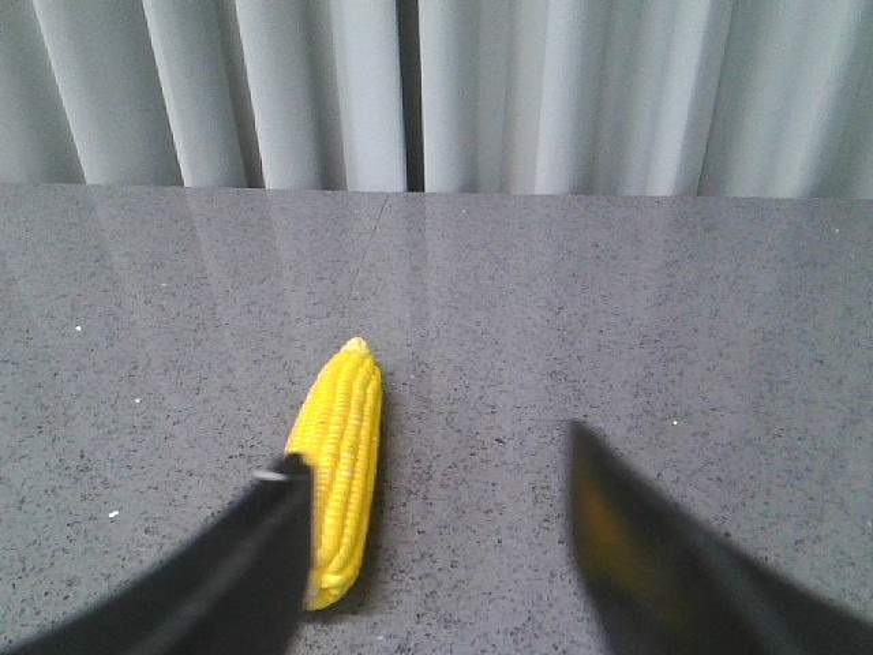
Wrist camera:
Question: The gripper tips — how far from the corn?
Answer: My estimate: 0.213 meters.

